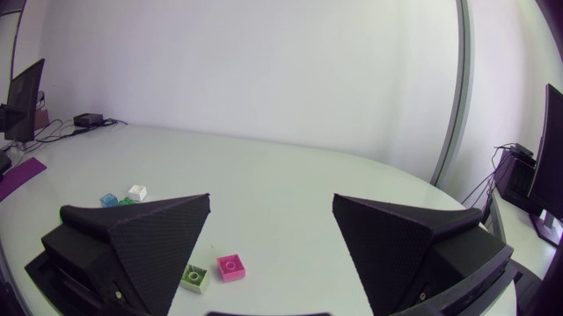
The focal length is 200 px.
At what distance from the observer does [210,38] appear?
67.9 centimetres

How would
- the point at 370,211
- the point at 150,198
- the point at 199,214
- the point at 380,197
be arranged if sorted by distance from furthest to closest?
the point at 380,197 > the point at 150,198 > the point at 199,214 > the point at 370,211

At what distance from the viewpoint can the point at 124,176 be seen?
1.378ft

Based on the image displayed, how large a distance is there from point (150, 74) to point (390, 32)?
1.04 metres

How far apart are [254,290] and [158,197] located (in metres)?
0.29

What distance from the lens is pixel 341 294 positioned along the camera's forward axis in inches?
8.38

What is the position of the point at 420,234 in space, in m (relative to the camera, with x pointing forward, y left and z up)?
(0.045, -0.045, -0.027)

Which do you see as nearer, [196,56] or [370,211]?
[370,211]

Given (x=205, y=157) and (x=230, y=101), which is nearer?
(x=205, y=157)

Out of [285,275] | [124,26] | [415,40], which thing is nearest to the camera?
[285,275]

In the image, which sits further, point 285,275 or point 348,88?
point 348,88

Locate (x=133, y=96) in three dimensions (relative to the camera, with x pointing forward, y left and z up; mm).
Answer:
(811, 715, 259)

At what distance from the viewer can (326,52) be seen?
0.66 metres

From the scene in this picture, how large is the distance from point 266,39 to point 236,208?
0.59 m

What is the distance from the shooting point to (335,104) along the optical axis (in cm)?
72.4

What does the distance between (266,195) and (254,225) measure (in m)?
0.11

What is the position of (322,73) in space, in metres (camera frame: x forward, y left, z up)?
(0.688, -0.177, 0.275)

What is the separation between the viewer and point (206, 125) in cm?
81.8

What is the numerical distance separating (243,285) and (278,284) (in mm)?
48

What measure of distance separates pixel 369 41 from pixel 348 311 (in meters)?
0.80

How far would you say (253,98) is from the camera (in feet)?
2.47

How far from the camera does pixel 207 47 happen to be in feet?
2.28

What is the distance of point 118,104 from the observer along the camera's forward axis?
837mm
